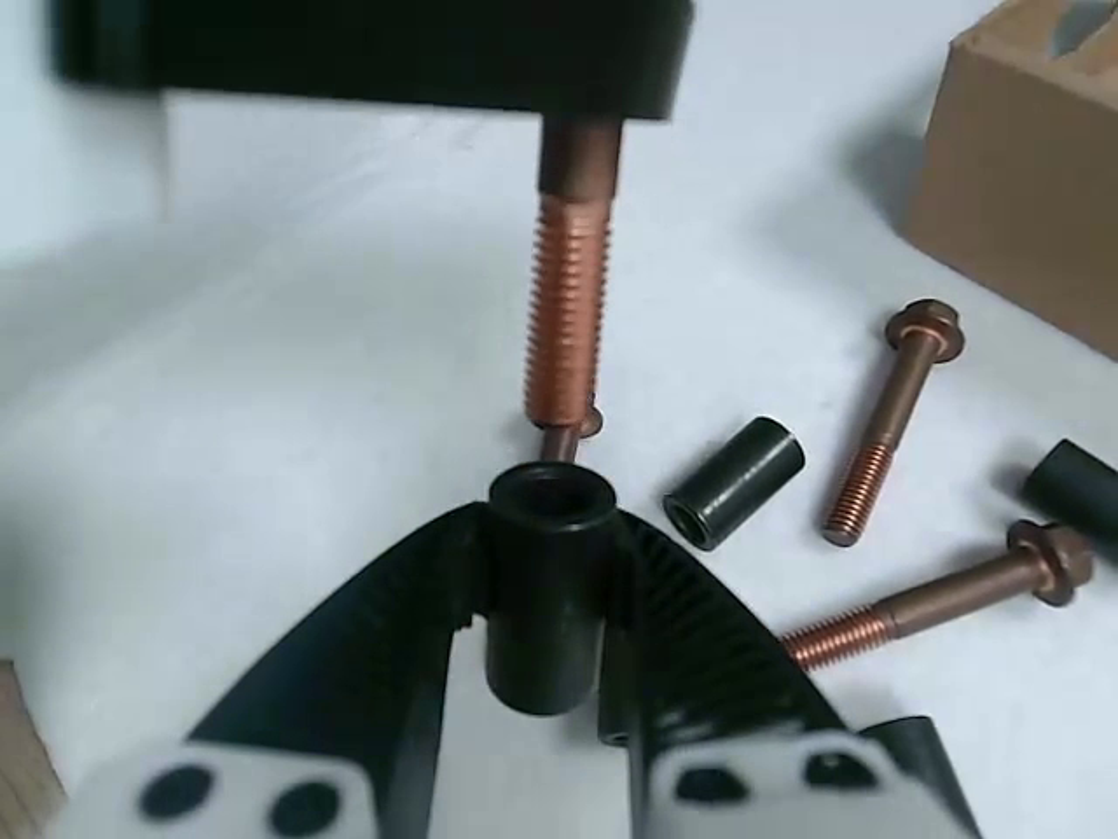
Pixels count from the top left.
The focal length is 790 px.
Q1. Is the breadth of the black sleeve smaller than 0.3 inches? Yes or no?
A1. No

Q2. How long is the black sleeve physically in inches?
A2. Roughly 1.5 inches

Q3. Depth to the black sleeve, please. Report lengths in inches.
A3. Roughly 4.5 inches

